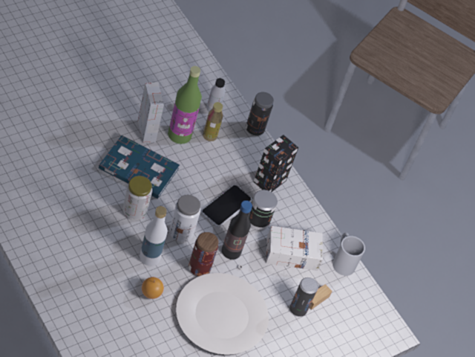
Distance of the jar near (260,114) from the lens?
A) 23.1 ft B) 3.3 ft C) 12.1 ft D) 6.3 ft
C)
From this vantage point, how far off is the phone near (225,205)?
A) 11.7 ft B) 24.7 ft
A)
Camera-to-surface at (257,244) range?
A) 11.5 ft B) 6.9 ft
A)
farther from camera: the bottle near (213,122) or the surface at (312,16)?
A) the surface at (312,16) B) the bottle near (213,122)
A)
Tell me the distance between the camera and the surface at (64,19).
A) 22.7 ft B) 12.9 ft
B)
